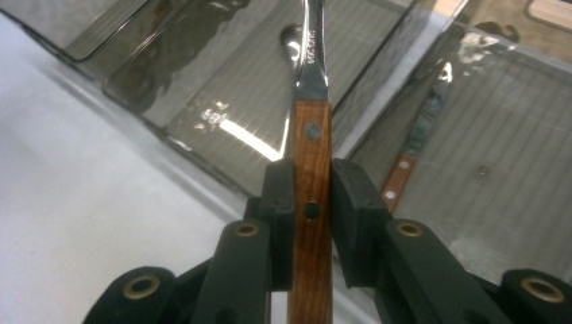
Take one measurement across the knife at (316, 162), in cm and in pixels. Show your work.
True size ≈ 1.1 cm
Opposite edges: (294, 162), (331, 162)
Size in pixels = 331 − 294 = 37 px
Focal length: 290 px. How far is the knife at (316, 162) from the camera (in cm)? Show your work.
Depth = focal length × true size / size in pixels = 290 × 1.1 / 37 = 8.6 cm
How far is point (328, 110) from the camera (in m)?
0.09
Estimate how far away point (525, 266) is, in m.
0.20
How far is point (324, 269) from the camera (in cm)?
8.5
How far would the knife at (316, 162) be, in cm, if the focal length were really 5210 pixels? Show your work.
Depth = focal length × true size / size in pixels = 5210 × 1.1 / 37 = 154.9 cm
